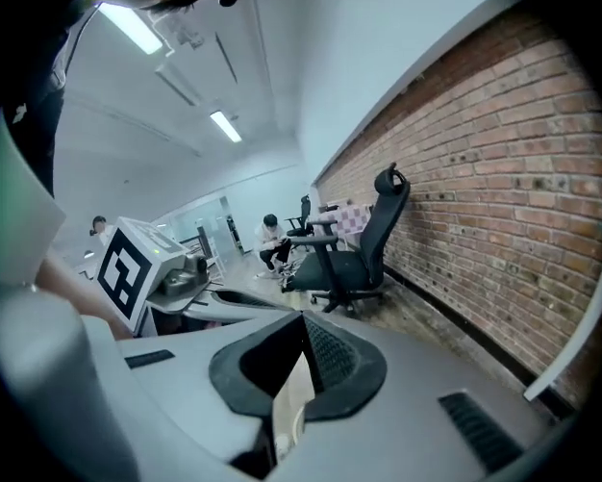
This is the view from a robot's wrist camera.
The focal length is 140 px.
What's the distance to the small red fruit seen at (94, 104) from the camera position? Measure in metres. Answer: I'd need a view that shows the small red fruit, and this one doesn't.
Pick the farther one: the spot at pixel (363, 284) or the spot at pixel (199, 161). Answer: the spot at pixel (199, 161)
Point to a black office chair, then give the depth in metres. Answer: (354, 256), 1.12 m
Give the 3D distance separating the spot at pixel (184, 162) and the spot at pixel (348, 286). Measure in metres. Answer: 5.27 m
